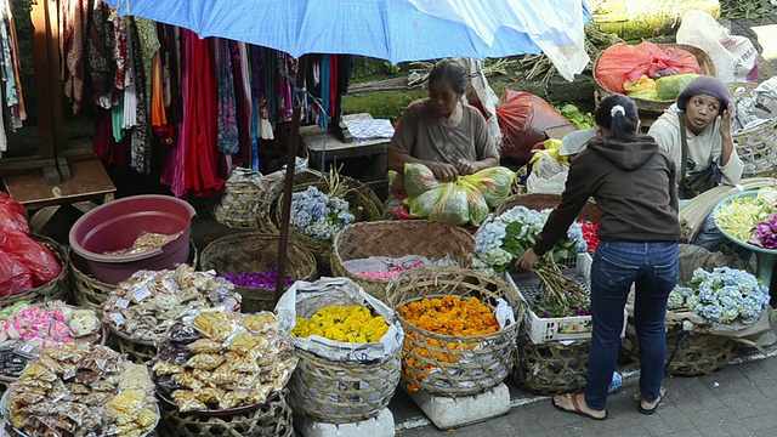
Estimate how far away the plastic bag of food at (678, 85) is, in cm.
734.0
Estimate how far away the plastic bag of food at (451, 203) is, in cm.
569.1
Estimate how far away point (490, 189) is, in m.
5.83
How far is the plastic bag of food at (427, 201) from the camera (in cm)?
573.4
